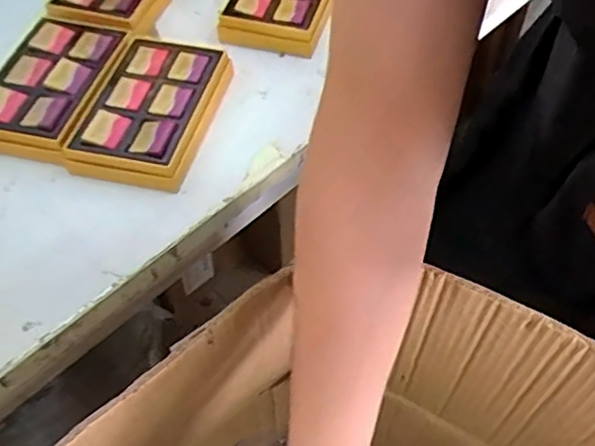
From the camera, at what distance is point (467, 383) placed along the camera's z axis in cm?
46.7

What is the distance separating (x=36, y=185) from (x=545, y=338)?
1.496ft

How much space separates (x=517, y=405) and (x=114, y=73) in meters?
0.478

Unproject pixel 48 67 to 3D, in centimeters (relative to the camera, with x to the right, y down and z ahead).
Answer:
(-24.5, -15.3, 62.4)

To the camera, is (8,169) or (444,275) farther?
(8,169)

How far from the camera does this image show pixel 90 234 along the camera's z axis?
52.6cm

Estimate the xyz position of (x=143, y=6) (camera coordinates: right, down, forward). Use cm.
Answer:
(-16.6, -23.5, 68.7)

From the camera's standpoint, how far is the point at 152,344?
42.45 inches

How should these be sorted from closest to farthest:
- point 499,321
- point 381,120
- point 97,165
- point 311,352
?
point 381,120, point 311,352, point 499,321, point 97,165

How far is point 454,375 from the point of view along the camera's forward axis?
0.470m

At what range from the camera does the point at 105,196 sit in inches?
21.88

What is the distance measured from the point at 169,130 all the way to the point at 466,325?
0.316 meters

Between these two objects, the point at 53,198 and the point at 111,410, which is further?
the point at 53,198

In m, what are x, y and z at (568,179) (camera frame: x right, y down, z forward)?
(0.184, -0.029, 0.405)

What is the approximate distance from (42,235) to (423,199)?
35.7 centimetres

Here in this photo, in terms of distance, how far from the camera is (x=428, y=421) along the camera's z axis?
1.812 feet

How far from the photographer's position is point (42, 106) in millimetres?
587

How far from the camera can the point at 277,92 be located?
0.638m

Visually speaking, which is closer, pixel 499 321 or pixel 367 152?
pixel 367 152

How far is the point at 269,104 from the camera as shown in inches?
24.91

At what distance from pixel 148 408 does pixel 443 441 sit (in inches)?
12.37

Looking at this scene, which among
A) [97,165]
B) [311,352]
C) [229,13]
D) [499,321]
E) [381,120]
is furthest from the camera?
[229,13]

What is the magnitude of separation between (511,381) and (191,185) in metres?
0.325
